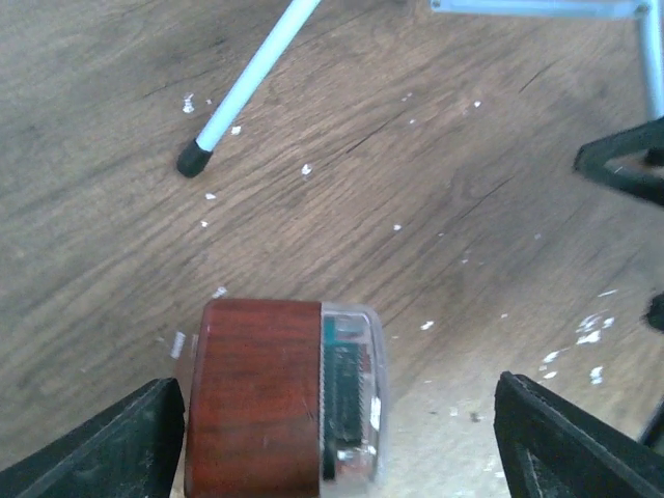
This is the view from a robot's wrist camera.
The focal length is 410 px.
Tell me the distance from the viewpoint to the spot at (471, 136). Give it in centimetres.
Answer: 36.1 centimetres
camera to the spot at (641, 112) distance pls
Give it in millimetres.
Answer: 402 millimetres
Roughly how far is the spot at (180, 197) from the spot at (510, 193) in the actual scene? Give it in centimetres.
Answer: 26.8 centimetres
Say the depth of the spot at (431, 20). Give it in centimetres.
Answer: 40.9 centimetres
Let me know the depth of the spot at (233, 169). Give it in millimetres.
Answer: 317 millimetres
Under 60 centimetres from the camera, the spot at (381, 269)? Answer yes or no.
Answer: yes
